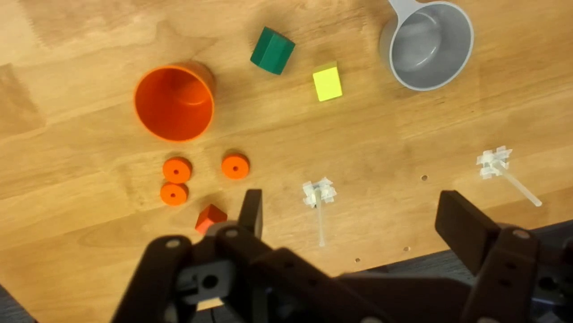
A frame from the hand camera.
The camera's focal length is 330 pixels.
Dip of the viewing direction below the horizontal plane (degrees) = 63°
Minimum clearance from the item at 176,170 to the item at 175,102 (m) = 0.063 m
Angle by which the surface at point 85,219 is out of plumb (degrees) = 90°
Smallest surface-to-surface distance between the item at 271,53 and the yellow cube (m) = 0.033 m
